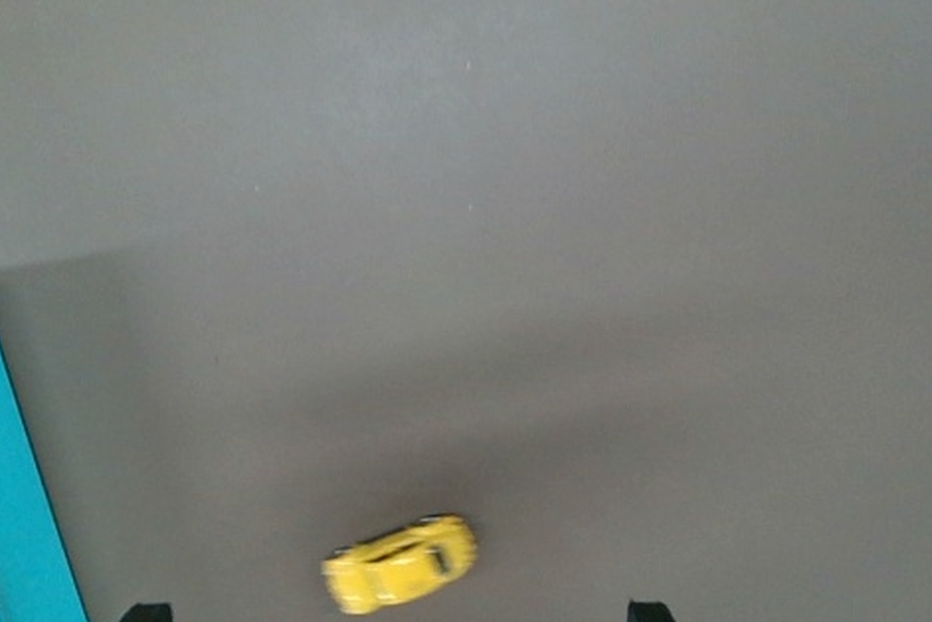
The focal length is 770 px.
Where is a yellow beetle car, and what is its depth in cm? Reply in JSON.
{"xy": [400, 567], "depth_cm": 53.1}
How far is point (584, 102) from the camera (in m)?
0.513
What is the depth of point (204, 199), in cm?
52.7
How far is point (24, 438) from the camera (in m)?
0.556
